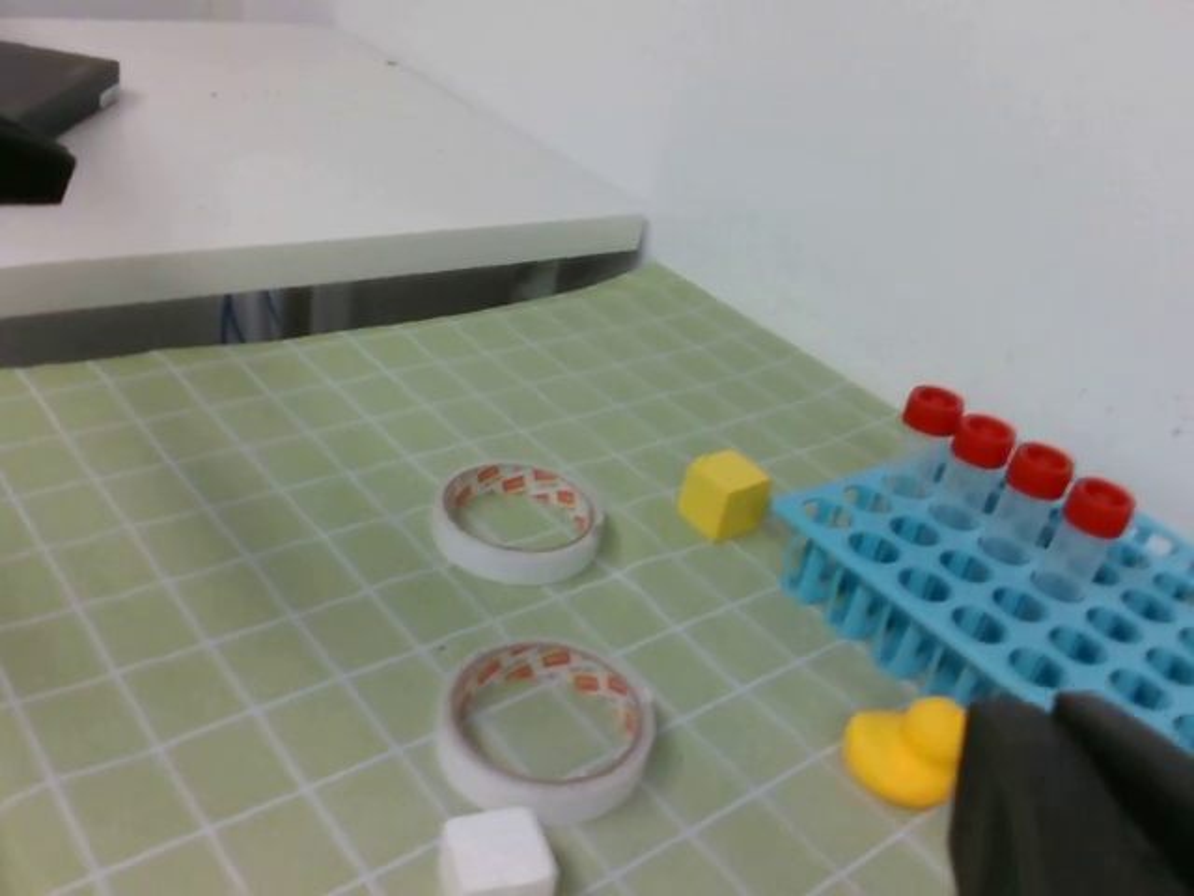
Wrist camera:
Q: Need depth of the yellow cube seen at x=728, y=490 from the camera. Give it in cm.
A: Close to 64.0 cm.
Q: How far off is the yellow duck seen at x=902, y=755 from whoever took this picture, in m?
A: The camera is 0.499 m from the yellow duck seen at x=902, y=755.
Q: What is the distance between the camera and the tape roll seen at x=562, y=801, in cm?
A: The tape roll seen at x=562, y=801 sits about 46.1 cm away.
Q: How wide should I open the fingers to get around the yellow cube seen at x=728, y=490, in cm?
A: Just about 5.4 cm.
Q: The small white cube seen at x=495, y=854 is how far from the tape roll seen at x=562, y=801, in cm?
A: ~5.0 cm
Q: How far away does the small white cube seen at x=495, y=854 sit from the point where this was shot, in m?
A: The small white cube seen at x=495, y=854 sits about 0.417 m away.
